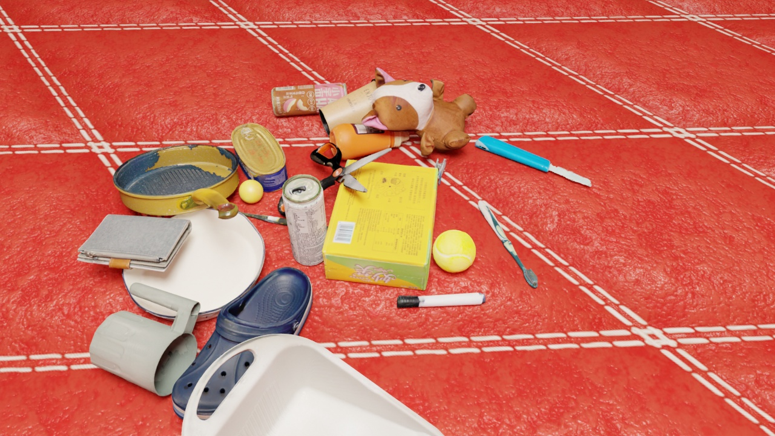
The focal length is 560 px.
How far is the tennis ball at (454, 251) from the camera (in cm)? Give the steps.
Edge pixels: (432, 251), (476, 251)
Physical size ≈ 6.7 cm
Size in the image = 476 − 432 = 44 px
Distance from the camera = focal length × physical size ÷ size in the image = 560 × 6.7 ÷ 44 = 85.3 cm
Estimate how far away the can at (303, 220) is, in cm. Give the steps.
Edge pixels: (298, 174), (310, 266)
Physical size ≈ 13.8 cm
Size in the image = √((310 − 298)² + (266 − 174)²) = 93 px
Distance from the camera = focal length × physical size ÷ size in the image = 560 × 13.8 ÷ 93 = 83.1 cm
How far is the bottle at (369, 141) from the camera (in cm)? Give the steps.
Edge pixels: (329, 140), (407, 140)
Physical size ≈ 14.5 cm
Size in the image = 407 − 329 = 78 px
Distance from the camera = focal length × physical size ÷ size in the image = 560 × 14.5 ÷ 78 = 104.1 cm
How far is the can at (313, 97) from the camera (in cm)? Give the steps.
Edge pixels: (271, 99), (346, 94)
Physical size ≈ 14.9 cm
Size in the image = √((346 − 271)² + (99 − 94)²) = 75 px
Distance from the camera = focal length × physical size ÷ size in the image = 560 × 14.9 ÷ 75 = 111.3 cm
